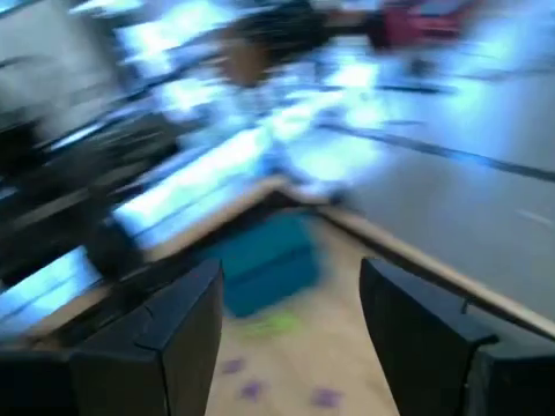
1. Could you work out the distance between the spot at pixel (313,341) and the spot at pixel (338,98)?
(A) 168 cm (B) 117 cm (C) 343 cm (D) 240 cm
(C) 343 cm
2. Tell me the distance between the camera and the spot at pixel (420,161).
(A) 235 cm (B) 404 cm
(A) 235 cm
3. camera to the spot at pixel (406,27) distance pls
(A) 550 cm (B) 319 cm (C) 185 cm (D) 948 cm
(B) 319 cm
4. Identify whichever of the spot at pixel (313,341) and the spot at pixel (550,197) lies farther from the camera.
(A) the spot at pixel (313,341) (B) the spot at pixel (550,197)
(B) the spot at pixel (550,197)
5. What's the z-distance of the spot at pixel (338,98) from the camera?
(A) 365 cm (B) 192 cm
(A) 365 cm
